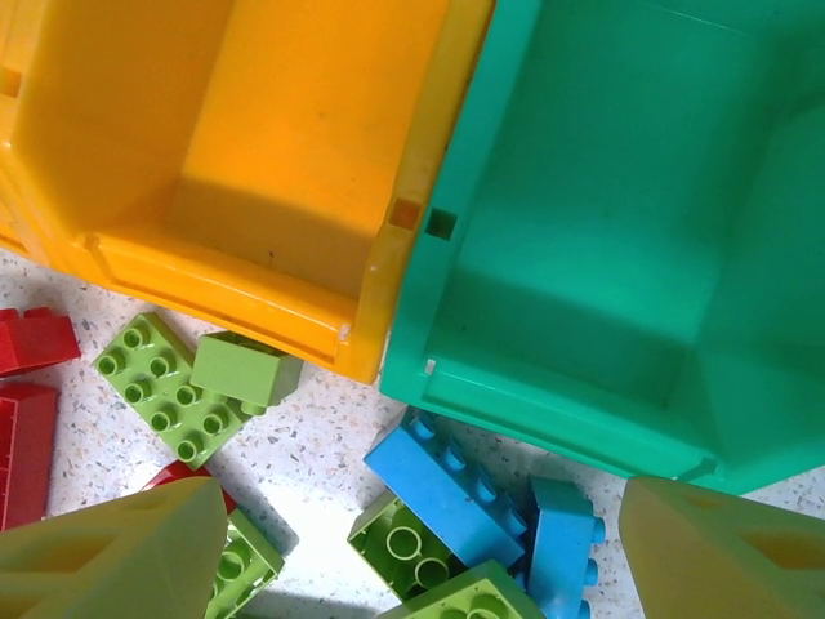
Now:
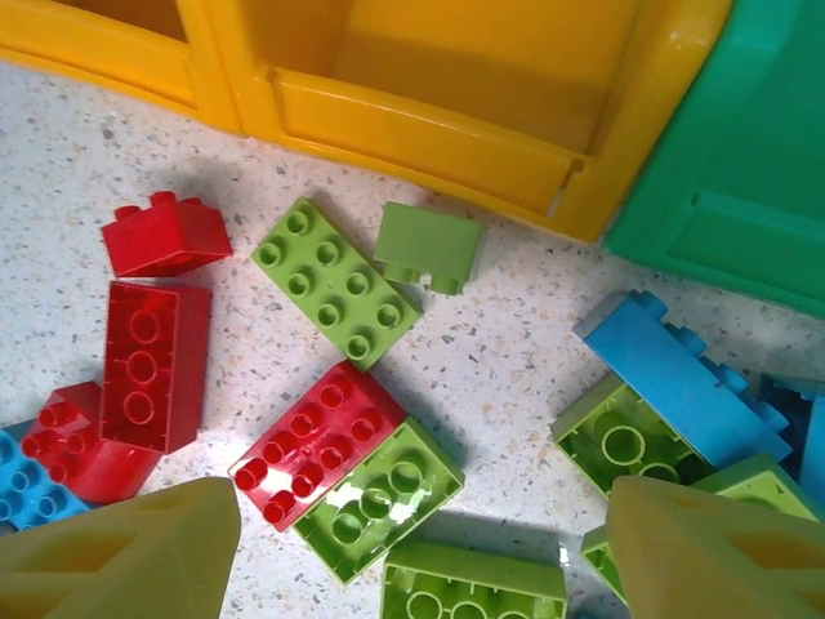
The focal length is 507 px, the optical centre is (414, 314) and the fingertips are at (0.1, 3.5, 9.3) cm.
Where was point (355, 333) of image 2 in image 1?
[185, 437]
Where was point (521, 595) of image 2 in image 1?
out of view
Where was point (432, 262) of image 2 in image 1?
[240, 390]
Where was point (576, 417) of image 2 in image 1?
[367, 517]
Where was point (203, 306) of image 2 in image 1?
[48, 405]
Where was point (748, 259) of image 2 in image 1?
[481, 406]
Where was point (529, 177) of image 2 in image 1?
[312, 334]
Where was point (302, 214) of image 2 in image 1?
[137, 331]
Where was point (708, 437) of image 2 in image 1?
[461, 542]
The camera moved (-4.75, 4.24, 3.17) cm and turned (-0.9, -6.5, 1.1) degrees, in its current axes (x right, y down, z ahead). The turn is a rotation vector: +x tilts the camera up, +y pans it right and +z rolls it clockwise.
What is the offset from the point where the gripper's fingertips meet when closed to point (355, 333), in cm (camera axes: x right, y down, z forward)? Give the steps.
Match in image 1: (185, 437)
Lens distortion: small
With the camera's turn undone = (185, 437) rotated by (0.9, 6.5, -1.1) degrees = (254, 427)
Parallax in x = 254 − 355 = -101 px
Pixels from centre = 254 − 414 = -160 px
Depth = (focal length × move right − pixels from centre × move ahead) / parallax = (507 × (-4.75) − (-160) × 3.17) / (-101) = (-2408.25 − (-507.2)) / (-101) = -1901.05 / (-101) = 18.8 cm
Right of the camera = (x − centre x) × depth / focal length = (355 − 414) × 18.8 / 507 = -2.2 cm
Down from the camera = (y − centre y) × depth / focal length = (333 − 314) × 18.8 / 507 = 0.7 cm
From the fingertips = (right, down, depth) − fingertips = (-2.2, 0.7, 18.8) − (0.1, 3.5, 9.3) = (-2.3, -2.8, 9.5) cm
Between the fingers? no
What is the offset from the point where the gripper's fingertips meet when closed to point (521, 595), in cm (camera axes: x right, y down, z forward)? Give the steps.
Match in image 1: out of view, so can't triangulate
Depth by eye ≈ 17.6 cm
Right of the camera ≈ 3.8 cm
Down from the camera ≈ 9.9 cm
From the fingertips = (right, down, depth) − fingertips = (3.8, 9.9, 17.6) − (0.1, 3.5, 9.3) = (3.7, 6.4, 8.3) cm
Between the fingers? no
